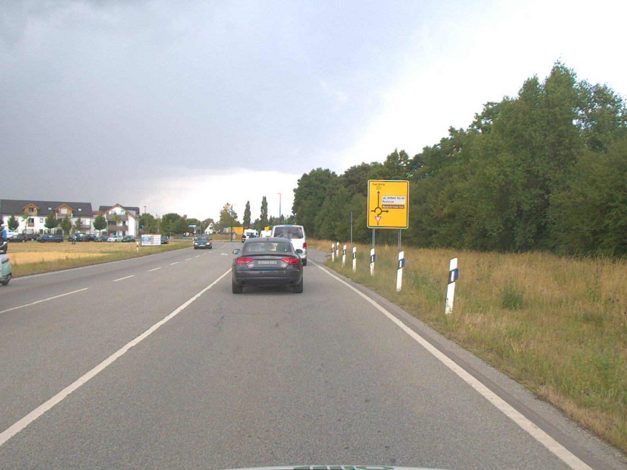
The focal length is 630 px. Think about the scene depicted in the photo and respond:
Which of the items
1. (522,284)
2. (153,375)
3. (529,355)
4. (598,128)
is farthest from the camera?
(598,128)

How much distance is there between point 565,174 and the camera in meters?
32.1

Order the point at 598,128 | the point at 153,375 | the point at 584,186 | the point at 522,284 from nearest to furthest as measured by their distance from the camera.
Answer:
the point at 153,375
the point at 522,284
the point at 584,186
the point at 598,128

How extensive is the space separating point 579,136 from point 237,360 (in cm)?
2930

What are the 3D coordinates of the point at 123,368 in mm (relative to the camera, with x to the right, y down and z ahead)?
(-2159, 1443, 7172)

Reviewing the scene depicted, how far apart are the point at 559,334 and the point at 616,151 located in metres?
20.4

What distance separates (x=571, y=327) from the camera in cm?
966

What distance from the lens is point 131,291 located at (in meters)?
17.0

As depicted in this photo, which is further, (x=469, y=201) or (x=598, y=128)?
(x=469, y=201)

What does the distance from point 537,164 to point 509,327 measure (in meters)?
24.9

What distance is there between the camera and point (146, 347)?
28.3 ft

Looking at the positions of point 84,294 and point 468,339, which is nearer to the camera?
point 468,339

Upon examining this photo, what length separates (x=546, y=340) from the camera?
9332 millimetres

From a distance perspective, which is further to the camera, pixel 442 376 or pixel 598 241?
pixel 598 241

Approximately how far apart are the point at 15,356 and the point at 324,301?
24.8ft

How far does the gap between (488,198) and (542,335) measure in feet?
84.6

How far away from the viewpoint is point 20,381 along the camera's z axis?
6574 mm

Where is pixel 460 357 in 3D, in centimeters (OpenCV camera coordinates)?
(183, 145, 787)

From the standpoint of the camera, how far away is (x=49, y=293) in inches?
653

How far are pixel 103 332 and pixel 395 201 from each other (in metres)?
32.0

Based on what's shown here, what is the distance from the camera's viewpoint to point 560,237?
3252 cm

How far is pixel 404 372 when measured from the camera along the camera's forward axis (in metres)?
7.02

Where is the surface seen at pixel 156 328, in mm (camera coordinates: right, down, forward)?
(-2540, 1439, 10219)
